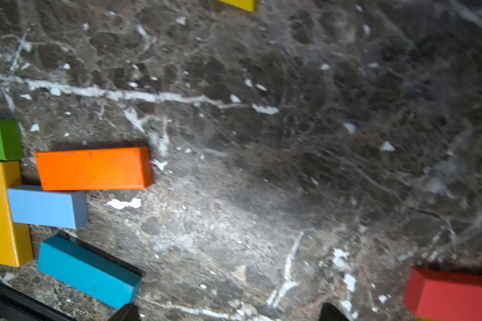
**What would a ruler say the light blue block at pixel (68, 262) is, lengthwise (cm)?**
9.5 cm or so.

**What's the depth to the light blue block at pixel (68, 262) (cm)?**
18.7 cm, roughly.

